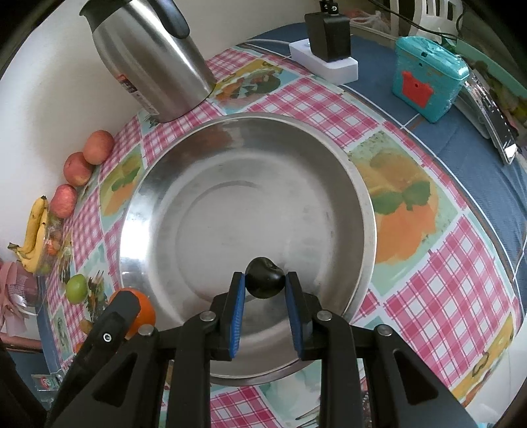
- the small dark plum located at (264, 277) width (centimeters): 2.7
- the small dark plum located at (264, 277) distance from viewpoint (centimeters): 11.9
